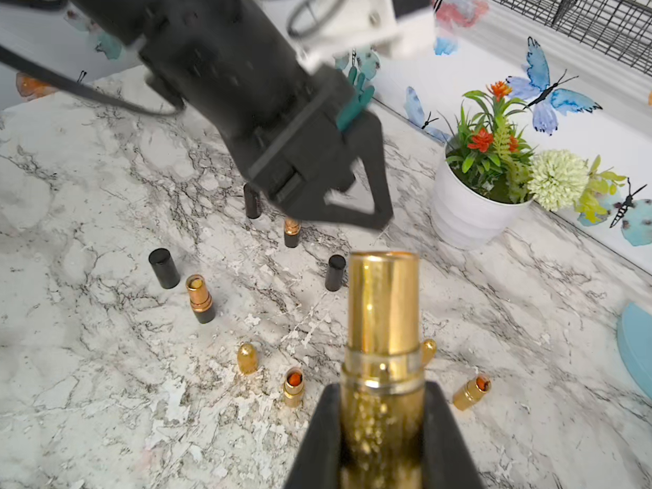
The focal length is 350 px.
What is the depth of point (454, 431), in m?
0.078
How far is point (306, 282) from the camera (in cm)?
42.0
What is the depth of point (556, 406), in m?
0.390
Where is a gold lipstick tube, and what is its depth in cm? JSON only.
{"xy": [381, 370], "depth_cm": 7.6}
